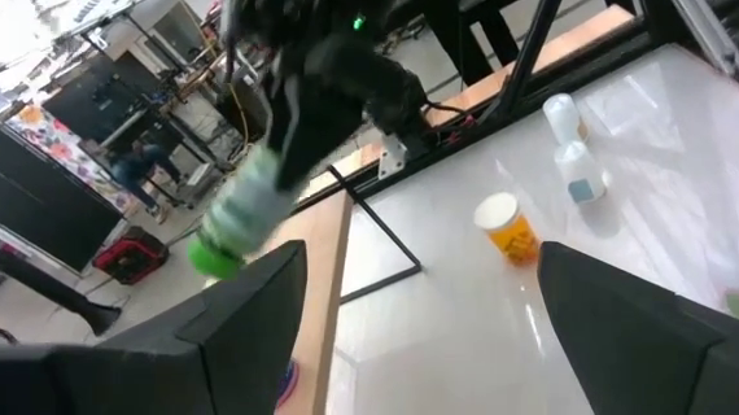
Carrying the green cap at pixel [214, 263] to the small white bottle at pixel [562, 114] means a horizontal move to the right in the frame.
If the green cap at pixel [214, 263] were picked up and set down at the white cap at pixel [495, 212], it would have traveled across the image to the right.
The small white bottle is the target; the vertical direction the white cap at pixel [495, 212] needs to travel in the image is up.
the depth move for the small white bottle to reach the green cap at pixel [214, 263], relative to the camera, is closer
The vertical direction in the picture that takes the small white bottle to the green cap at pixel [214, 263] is down.
